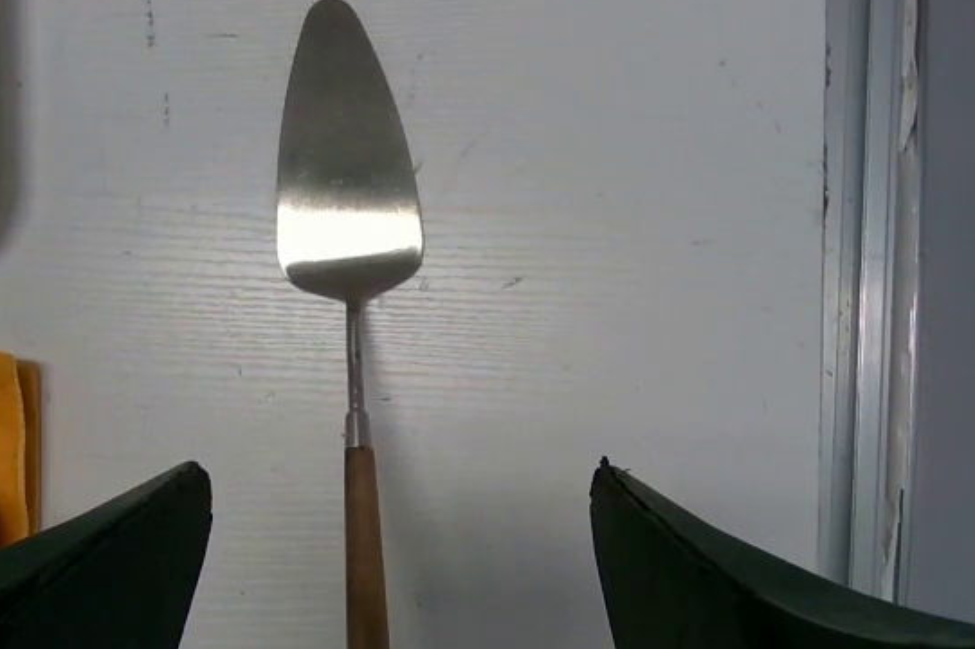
Input: Relative to the hand, does the wooden-handled utensil near (x=350, y=244) fall on the left or right?
Output: left
Input: How far in the gripper's pointing direction does the wooden-handled utensil near (x=350, y=244) lie beyond the fingertips, in cm? Just the number.
Output: 15.2
